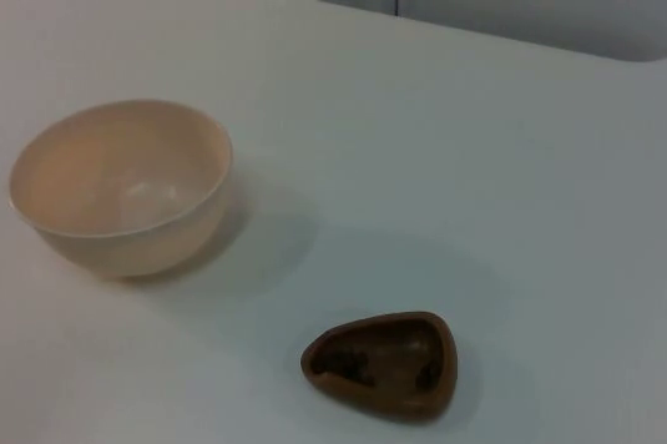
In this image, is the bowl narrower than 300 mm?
Yes.
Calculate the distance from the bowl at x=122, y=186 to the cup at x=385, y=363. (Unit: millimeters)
256 mm.
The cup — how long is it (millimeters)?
95 mm.
